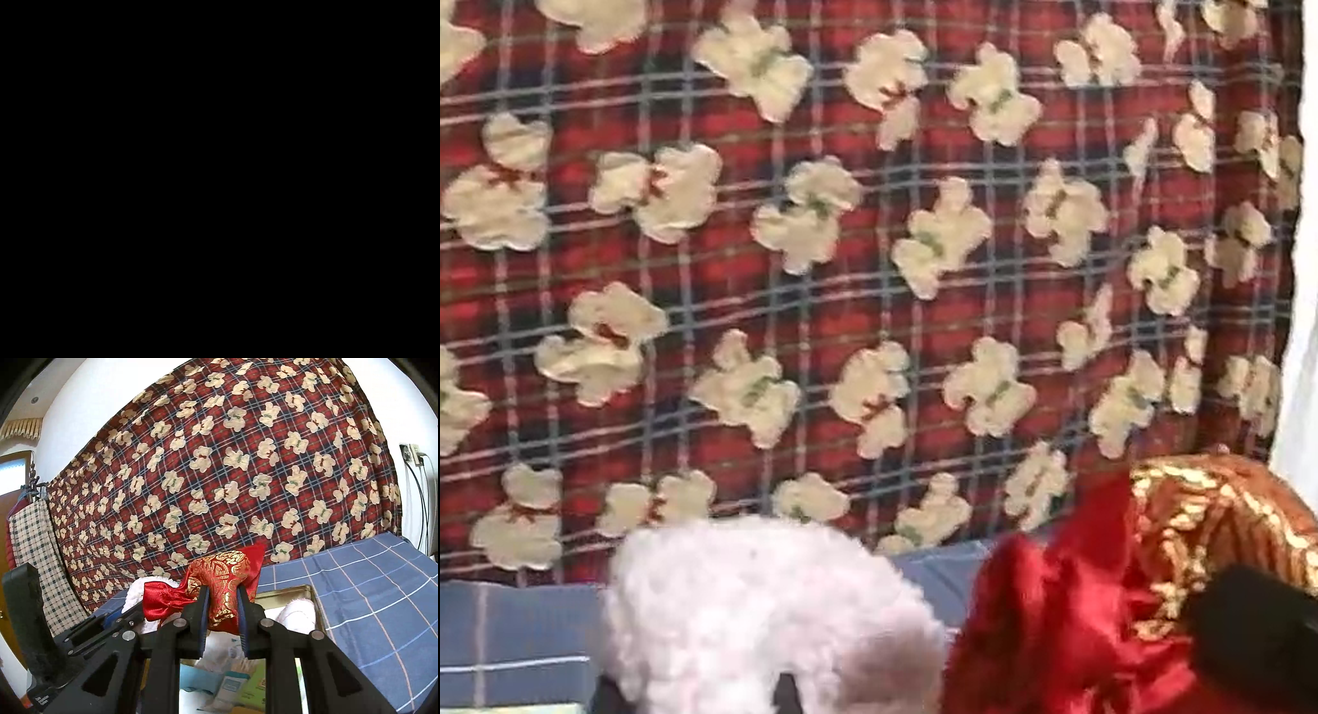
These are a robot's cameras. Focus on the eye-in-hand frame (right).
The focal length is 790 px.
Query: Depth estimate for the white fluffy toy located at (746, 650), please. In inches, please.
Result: 4.1in
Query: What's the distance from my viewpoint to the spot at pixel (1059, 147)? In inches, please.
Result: 22.2in
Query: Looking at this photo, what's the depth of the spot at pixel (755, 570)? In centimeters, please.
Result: 11.6cm
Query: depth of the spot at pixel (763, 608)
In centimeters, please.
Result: 11.0cm
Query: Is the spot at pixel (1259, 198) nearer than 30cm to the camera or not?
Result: No
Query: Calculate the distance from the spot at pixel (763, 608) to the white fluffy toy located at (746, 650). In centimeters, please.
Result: 0.8cm
